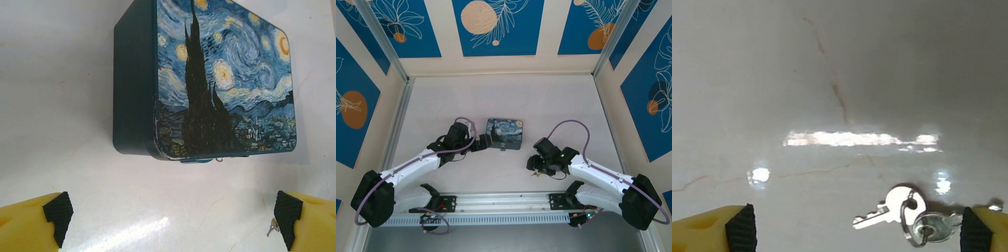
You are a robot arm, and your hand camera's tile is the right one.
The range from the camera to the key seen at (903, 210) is 129 mm.
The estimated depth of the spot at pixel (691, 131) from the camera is 155 mm.
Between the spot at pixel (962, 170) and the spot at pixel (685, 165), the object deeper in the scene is the spot at pixel (685, 165).
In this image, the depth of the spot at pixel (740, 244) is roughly 88 mm.
